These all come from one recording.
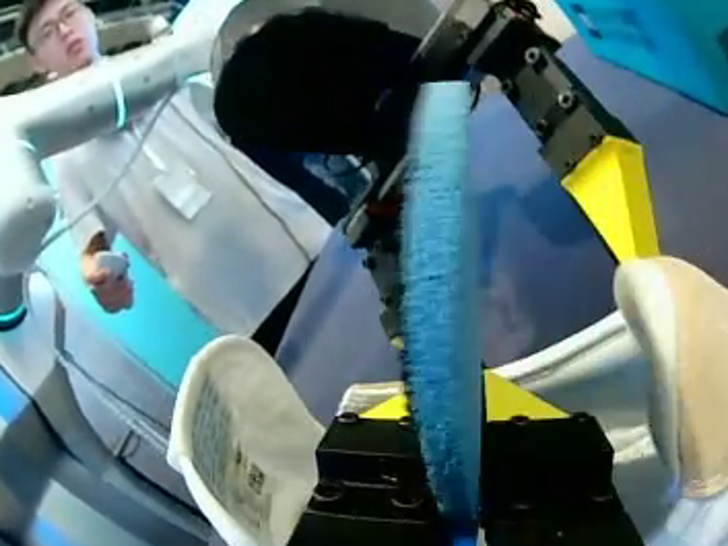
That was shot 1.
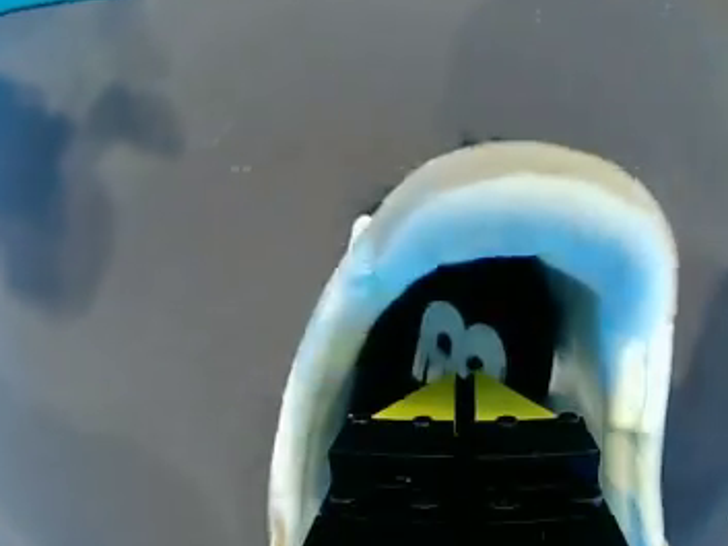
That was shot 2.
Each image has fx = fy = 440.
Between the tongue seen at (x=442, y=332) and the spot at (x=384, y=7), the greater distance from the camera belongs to the spot at (x=384, y=7).
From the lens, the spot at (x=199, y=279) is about 7.0 in away.
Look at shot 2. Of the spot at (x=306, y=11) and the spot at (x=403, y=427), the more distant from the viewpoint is the spot at (x=306, y=11).
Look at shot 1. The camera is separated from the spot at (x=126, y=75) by 19.9 in.
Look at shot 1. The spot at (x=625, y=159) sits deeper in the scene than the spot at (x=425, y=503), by 1.0 in.
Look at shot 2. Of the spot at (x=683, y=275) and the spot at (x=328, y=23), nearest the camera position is the spot at (x=683, y=275).
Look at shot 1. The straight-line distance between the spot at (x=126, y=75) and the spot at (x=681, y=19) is 25.4 in.
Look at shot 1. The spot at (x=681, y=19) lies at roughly 7.4 in from the camera.
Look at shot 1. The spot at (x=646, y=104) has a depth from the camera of 12.5 in.
